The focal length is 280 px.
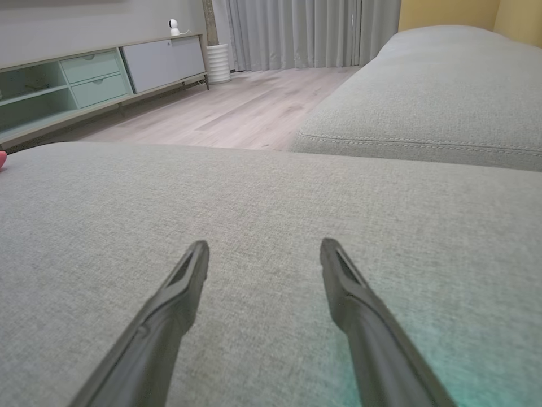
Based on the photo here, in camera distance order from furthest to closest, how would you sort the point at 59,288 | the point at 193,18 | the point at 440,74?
the point at 193,18
the point at 440,74
the point at 59,288

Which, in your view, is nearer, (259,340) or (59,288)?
(259,340)

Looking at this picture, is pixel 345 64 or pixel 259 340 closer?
pixel 259 340

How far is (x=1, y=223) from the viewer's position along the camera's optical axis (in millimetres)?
193

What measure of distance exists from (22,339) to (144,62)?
2.50m

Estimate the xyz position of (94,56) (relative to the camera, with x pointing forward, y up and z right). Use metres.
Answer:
(1.824, 0.966, -1.160)

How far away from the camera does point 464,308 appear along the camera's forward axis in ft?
0.32

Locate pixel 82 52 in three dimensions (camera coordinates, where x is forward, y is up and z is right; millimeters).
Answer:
(1727, 940, -1177)

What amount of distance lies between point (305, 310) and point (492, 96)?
1.549 ft

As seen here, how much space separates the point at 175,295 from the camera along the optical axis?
0.08 meters

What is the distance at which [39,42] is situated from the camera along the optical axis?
71.67 inches

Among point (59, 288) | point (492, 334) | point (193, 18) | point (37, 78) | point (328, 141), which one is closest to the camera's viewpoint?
point (492, 334)

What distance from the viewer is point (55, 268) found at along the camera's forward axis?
0.457 ft

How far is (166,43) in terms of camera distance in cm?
231.6

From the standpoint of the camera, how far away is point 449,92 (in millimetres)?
440

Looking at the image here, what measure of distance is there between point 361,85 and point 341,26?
10.056ft

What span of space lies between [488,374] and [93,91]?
232.3 cm

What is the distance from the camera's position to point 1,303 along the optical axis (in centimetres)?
12.1

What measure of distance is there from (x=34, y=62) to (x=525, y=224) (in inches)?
86.12

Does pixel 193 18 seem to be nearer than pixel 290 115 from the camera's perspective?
No

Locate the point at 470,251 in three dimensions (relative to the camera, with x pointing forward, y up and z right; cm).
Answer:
(12.4, -2.1, 8.9)

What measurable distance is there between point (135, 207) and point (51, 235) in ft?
0.18

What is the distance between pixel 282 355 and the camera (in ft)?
0.29
